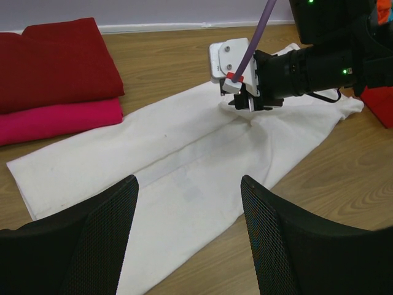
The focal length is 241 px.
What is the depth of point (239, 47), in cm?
26.3
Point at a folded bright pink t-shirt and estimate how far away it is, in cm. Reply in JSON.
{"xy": [55, 120], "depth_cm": 36.7}
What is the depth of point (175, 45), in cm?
55.6
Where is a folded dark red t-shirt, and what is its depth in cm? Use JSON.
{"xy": [55, 61], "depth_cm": 39.5}
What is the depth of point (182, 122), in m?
0.44
